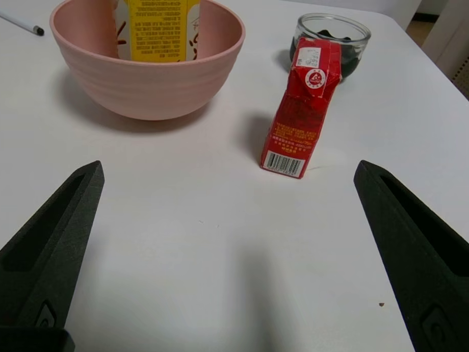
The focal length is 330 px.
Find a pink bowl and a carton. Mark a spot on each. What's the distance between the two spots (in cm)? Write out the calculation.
Pink bowl: pixel (150, 91), depth ≈ 22.6 cm
Carton: pixel (157, 23), depth ≈ 22.8 cm
Offset in the image plane ≈ 4.8 cm
Depth offset = 22.8 − 22.6 = 0.2 cm
Total distance = √(offset in the image plane² + depth offset²) = √(4.8² + 0.2²) = 4.8 cm
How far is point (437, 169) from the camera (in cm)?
28.1
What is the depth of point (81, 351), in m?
0.16
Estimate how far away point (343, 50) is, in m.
0.33
